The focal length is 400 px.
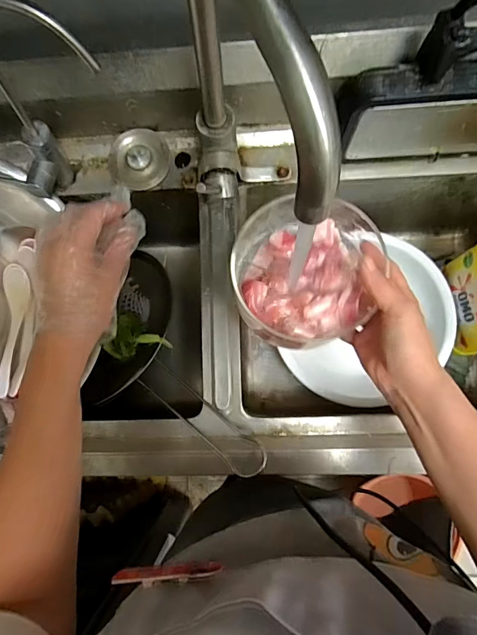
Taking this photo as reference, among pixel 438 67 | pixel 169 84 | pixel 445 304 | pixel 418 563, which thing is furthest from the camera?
pixel 445 304

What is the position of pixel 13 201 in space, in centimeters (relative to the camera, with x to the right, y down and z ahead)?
(-33.3, -16.9, 57.3)

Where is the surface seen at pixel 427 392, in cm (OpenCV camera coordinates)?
(15.4, 6.2, 33.4)

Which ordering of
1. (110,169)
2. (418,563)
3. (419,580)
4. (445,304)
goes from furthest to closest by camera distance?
(445,304)
(110,169)
(418,563)
(419,580)

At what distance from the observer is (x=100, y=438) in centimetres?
48.6

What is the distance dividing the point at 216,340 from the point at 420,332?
24.8cm

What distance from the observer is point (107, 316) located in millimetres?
314

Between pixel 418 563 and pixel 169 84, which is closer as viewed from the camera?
pixel 418 563

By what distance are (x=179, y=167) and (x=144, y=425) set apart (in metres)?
0.356

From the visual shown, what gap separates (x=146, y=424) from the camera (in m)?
0.510

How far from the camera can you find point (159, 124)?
0.545 meters

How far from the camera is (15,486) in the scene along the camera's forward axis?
27.1 centimetres

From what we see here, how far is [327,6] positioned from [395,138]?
0.208 meters

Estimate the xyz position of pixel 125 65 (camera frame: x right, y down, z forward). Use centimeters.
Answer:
(-13.2, -28.9, 46.3)

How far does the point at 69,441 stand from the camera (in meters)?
0.298

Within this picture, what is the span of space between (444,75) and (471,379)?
481 millimetres

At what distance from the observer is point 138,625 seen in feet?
0.729

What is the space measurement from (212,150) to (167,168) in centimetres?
10.9

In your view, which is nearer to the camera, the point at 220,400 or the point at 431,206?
the point at 220,400

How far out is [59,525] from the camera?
28.7 centimetres

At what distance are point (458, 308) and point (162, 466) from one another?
19.34 inches

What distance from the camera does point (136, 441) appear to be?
1.650ft

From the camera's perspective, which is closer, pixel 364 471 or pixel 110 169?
pixel 364 471
